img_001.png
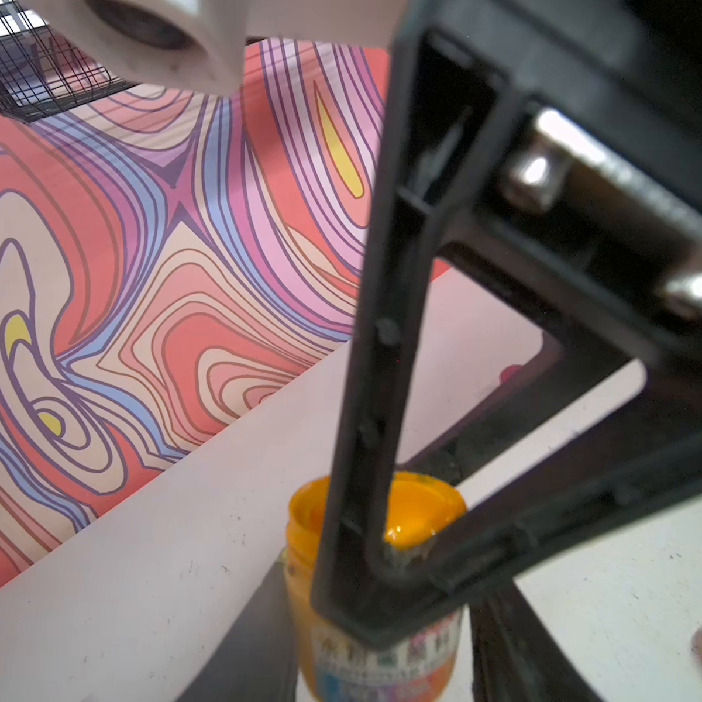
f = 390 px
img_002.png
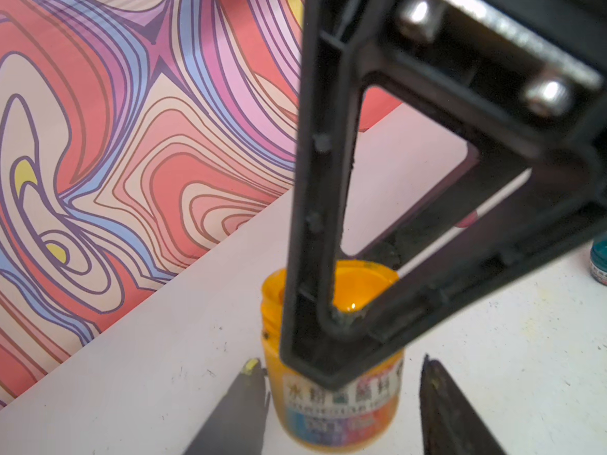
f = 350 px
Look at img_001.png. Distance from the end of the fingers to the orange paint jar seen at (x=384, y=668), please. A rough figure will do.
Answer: approx 27 millimetres
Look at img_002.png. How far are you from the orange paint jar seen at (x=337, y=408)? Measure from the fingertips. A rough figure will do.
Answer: About 17 millimetres.
